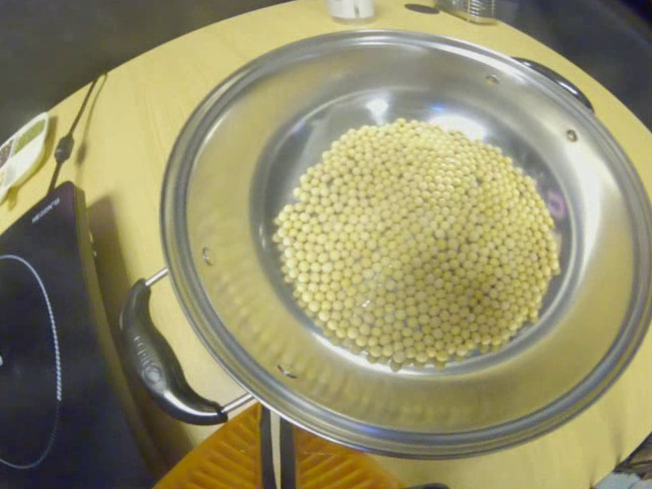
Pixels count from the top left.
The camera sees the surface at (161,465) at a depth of 125 mm.
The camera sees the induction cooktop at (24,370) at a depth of 134 mm.
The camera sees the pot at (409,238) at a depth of 204 mm.
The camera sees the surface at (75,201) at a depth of 189 mm.
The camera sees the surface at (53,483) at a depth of 97 mm.
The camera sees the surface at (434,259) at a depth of 198 mm.
